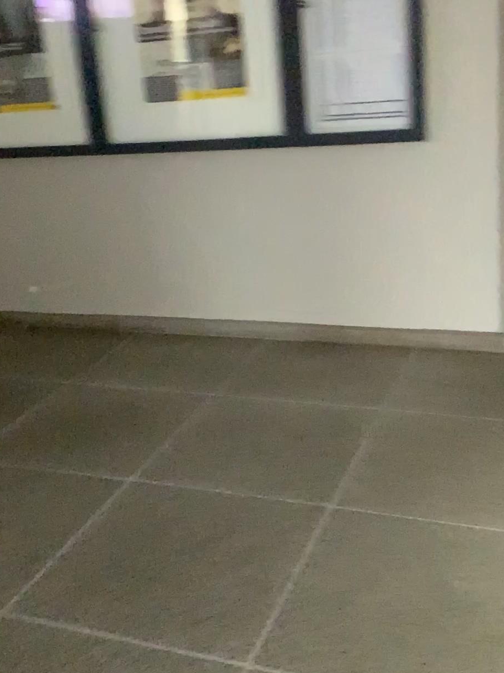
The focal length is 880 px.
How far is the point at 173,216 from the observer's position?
4.04m

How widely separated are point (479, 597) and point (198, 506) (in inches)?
34.7

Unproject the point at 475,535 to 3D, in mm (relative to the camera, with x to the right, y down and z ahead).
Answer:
(602, 535, 2437)

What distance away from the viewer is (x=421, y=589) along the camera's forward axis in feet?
7.35

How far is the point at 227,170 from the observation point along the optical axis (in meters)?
3.89

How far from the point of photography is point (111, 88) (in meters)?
3.92

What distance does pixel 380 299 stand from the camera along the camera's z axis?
3820 millimetres

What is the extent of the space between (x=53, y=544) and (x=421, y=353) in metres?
1.81

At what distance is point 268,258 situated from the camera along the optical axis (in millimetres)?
3944

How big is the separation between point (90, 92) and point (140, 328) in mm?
1128

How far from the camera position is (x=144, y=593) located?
2.31m

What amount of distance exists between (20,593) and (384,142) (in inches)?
88.1

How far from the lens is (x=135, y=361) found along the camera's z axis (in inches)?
153

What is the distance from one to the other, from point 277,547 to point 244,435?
714 mm

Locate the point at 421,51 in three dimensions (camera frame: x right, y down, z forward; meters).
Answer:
(0.66, -1.11, 3.39)

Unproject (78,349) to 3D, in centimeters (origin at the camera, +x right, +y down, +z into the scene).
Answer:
(-81, 6, 409)

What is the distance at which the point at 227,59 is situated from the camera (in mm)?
3701
